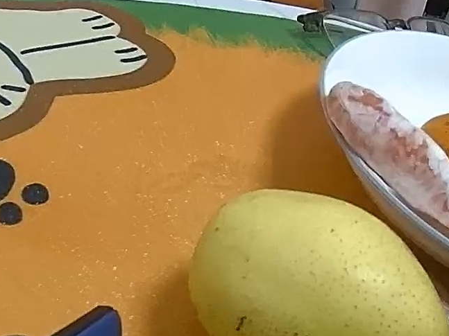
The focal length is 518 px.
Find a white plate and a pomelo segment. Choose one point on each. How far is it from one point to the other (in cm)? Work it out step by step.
White plate: at (429, 60), depth ≈ 29.9 cm
Pomelo segment: at (408, 157), depth ≈ 18.2 cm
Offset across the image ≈ 8.0 cm
Depth offset = 29.9 - 18.2 = 11.7 cm
Total distance = sqrt(offset across the image^2 + depth offset^2) = sqrt(8.0^2 + 11.7^2) = 14.2 cm
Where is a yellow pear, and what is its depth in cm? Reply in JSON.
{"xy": [318, 309], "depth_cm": 12.4}
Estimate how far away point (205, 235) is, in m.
0.14
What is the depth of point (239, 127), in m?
0.26
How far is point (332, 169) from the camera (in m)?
0.25
